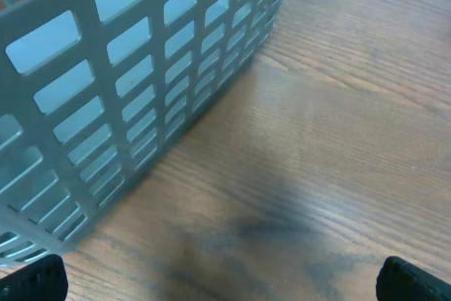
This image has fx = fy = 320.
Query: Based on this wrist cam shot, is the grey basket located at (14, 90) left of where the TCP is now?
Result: yes
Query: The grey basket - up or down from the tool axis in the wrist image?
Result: up
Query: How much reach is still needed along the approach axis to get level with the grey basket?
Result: 3.6 cm
